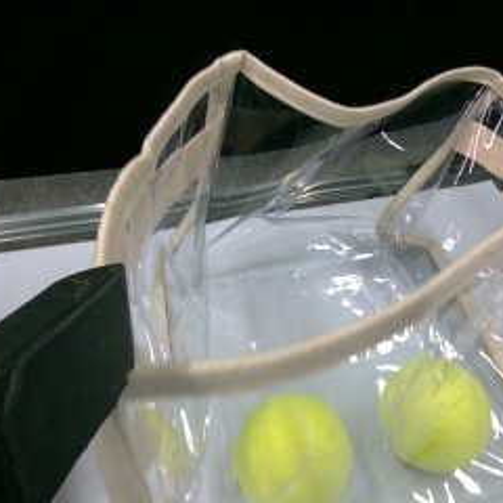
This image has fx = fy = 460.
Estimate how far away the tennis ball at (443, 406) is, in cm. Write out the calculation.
Real size ≈ 7.1 cm
Edge pixels: (397, 453), (475, 375)
Apparent size = √((475 - 397)² + (453 - 375)²) = 110 px
Depth = focal length × real size / apparent size = 460 × 7.1 / 110 = 29.7 cm
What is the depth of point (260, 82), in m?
0.229
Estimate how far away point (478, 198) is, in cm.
45.9
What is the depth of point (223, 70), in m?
0.221
